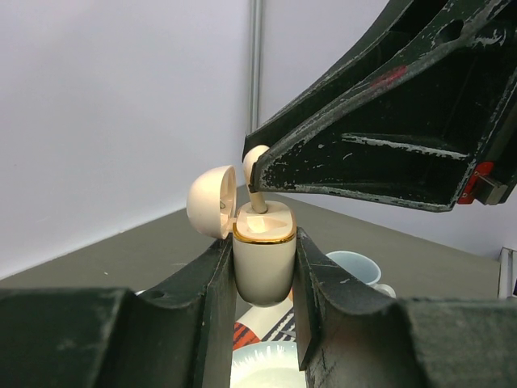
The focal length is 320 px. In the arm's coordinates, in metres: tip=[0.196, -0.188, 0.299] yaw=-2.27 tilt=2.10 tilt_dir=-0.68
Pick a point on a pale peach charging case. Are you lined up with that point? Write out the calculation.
Pale peach charging case: at (262, 228)
Spot straight below the gripper: (264, 235)
Offset right in the picture ~ -0.001 m
Offset up in the picture ~ -0.024 m (measured in the arm's xy plane; from this camera angle, the point appears above the landing spot)
Picture right, in the arm's axes = (cos(yaw), sin(yaw)) = (cos(-2.27), sin(-2.27)) = (-0.644, -0.765)
Picture up, in the arm's axes = (-sin(yaw), cos(yaw)) = (0.765, -0.644)
Move = offset right * picture right + offset up * picture up = -0.001 * (-0.644, -0.765) + (-0.024) * (0.765, -0.644) = (-0.018, 0.016) m
Target = tip + move = (0.196, -0.188) + (-0.018, 0.016) = (0.178, -0.172) m
Length of the move = sqrt((-0.018)**2 + 0.016**2) = 0.024 m
Lined up (within 0.02 m)? 0.024 >= 0.02, so no
